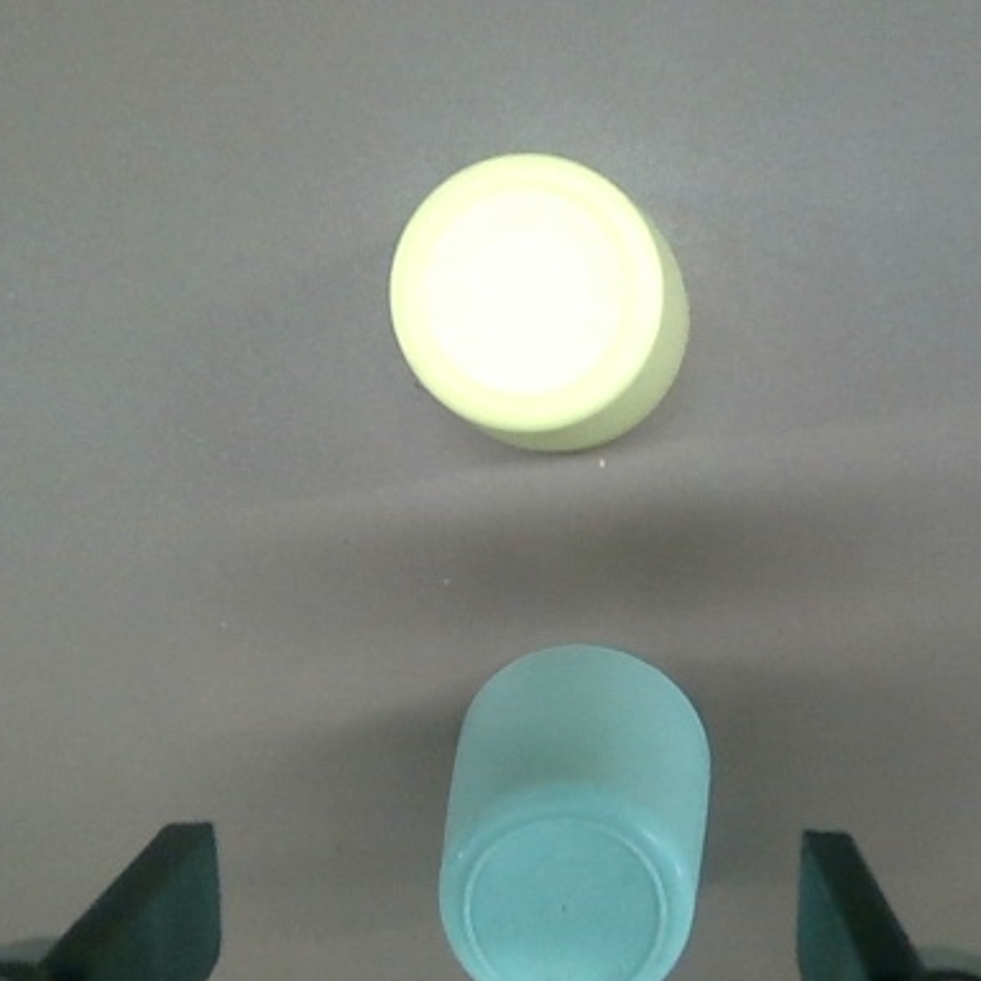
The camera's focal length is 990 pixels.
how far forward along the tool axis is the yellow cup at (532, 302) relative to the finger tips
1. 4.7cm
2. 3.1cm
1
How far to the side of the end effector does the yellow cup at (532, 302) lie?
0.1cm to the right
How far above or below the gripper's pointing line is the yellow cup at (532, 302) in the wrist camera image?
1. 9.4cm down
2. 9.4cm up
2
